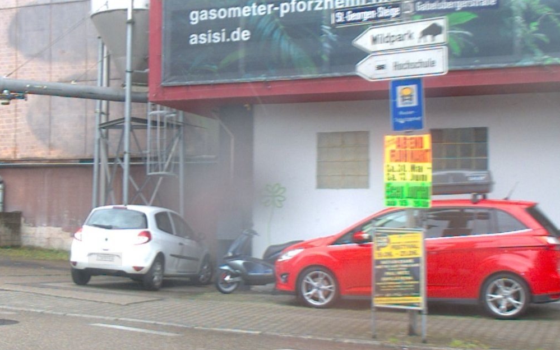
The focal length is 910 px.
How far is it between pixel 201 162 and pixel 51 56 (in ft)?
20.0

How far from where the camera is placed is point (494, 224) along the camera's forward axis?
1350 centimetres

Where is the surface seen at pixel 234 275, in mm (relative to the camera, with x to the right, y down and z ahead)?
(-818, 1712, 16124)

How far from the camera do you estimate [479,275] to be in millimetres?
13389

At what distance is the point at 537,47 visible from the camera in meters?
14.4

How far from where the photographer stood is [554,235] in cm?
1331

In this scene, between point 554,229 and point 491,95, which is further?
point 491,95

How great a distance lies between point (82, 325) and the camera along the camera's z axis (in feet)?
36.3

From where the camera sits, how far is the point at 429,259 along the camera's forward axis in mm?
13651

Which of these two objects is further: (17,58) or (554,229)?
(17,58)

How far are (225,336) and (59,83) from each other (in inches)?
718

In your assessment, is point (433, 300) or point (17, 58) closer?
point (433, 300)

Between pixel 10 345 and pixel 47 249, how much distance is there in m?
18.5

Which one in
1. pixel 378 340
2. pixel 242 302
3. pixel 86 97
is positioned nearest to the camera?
pixel 378 340

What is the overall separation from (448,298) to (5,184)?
691 inches

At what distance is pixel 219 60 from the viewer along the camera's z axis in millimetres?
16149

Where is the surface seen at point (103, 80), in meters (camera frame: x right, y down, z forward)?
(-4.89, -2.49, 24.76)

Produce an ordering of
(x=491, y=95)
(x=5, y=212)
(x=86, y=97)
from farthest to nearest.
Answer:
(x=5, y=212) > (x=86, y=97) > (x=491, y=95)

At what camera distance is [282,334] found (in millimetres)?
11302

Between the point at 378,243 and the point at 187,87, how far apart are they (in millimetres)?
6286

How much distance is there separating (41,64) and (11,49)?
4.06 ft

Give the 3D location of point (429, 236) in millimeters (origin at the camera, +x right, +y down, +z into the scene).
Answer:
(2199, 861, 13662)

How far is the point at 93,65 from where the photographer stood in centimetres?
2682
